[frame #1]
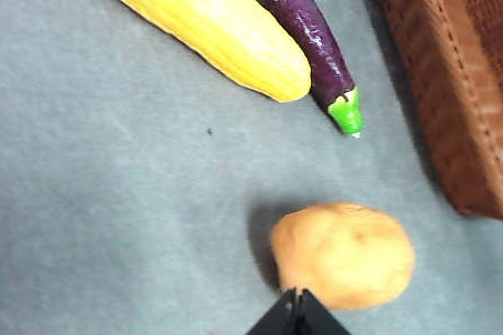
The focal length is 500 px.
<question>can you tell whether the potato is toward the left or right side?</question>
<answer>right</answer>
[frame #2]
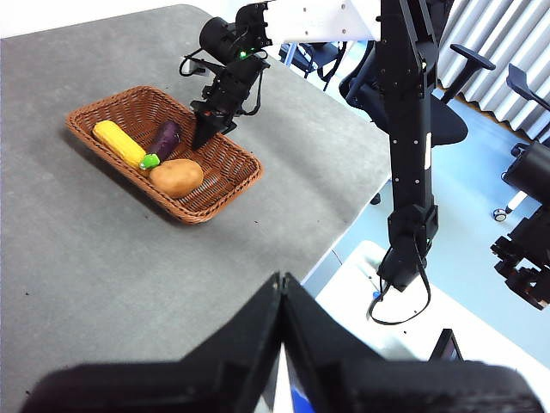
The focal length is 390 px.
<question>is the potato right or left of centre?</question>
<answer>left</answer>
